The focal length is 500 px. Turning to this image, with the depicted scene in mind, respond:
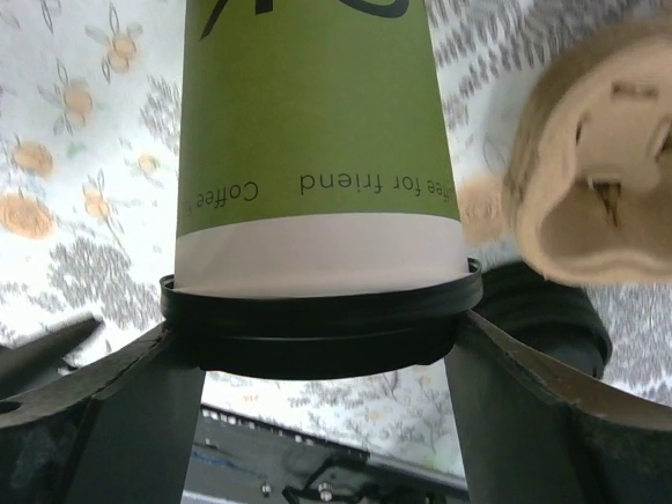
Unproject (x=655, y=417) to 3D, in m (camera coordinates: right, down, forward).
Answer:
(0.040, 0.021, 0.063)

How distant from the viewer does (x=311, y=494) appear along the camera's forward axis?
449 millimetres

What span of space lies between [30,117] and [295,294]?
21.0 centimetres

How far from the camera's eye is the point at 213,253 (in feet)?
0.351

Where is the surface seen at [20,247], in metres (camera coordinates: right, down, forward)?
(-0.183, -0.002, 0.285)

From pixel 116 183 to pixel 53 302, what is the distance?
0.346ft

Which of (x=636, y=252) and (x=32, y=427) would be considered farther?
(x=636, y=252)

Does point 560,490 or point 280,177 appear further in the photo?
point 280,177

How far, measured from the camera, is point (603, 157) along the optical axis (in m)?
0.231

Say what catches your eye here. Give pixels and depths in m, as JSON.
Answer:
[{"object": "green takeout coffee cup", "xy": [314, 118], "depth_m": 0.106}]

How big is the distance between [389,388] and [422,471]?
0.407 ft

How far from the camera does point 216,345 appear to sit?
0.362 feet

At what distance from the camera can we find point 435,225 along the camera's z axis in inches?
4.39

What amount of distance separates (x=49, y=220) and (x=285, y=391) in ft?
0.647

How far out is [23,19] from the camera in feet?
0.692

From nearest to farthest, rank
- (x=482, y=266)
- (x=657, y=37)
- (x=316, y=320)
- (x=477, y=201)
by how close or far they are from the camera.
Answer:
(x=316, y=320), (x=657, y=37), (x=477, y=201), (x=482, y=266)

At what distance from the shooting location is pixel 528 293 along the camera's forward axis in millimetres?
281

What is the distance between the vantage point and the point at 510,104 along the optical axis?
241mm
